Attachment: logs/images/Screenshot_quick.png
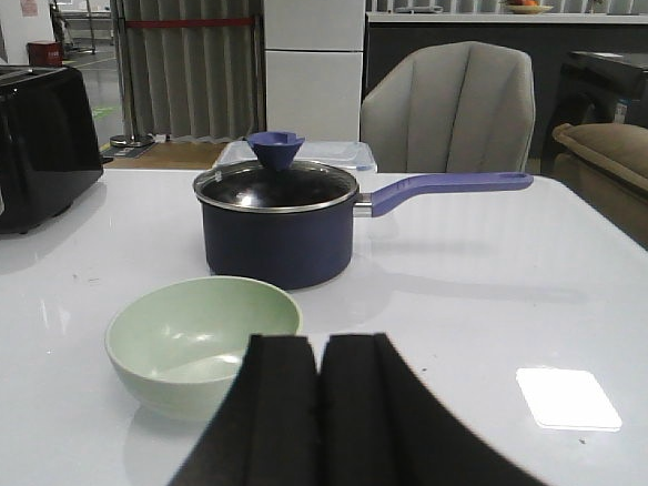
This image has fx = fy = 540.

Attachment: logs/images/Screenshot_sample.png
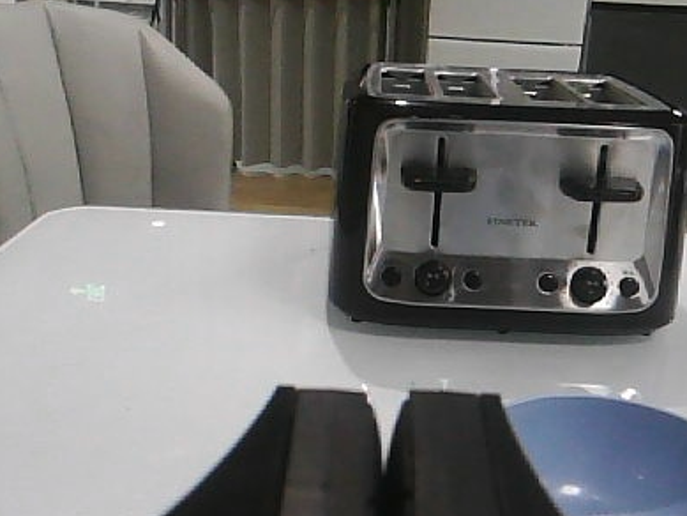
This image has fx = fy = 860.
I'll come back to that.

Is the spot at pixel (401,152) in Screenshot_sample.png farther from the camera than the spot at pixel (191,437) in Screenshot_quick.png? yep
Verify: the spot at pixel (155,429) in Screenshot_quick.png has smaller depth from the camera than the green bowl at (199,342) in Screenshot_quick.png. yep
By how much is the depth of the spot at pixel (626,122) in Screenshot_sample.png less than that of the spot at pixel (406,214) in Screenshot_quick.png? 6 inches
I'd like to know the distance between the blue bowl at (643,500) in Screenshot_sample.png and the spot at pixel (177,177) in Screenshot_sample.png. about 52 inches
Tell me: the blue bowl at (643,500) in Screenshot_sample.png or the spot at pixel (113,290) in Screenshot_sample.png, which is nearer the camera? the blue bowl at (643,500) in Screenshot_sample.png
